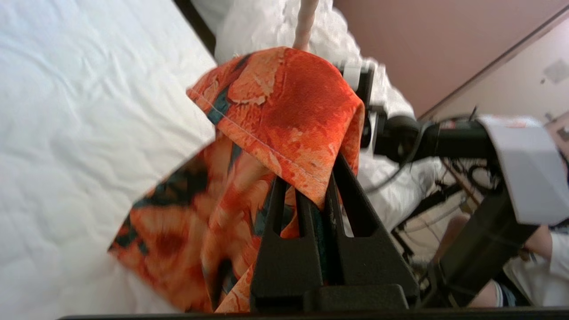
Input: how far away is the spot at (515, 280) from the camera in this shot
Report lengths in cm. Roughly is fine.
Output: The spot at (515, 280) sits about 119 cm away.
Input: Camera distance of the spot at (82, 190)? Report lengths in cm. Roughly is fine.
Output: Around 45 cm.
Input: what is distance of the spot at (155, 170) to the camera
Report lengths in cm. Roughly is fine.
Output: Its depth is about 55 cm.
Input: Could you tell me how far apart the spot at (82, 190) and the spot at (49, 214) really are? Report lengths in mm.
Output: approx 55 mm
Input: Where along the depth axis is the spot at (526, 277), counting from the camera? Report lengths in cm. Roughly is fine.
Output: I'd say 115 cm.
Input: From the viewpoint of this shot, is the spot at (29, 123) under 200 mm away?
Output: no
